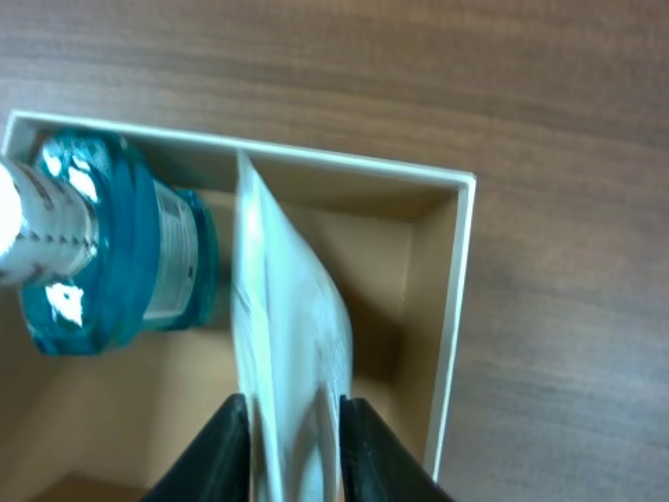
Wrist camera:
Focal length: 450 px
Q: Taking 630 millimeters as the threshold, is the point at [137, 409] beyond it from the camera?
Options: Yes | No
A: No
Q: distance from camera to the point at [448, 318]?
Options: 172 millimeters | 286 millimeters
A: 172 millimeters
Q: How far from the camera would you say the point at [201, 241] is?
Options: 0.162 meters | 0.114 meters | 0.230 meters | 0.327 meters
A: 0.230 meters
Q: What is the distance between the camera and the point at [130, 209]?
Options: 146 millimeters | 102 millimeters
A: 146 millimeters
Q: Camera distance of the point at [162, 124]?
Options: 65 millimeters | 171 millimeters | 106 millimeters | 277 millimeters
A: 277 millimeters
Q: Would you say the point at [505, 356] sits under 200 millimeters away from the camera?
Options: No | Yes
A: No
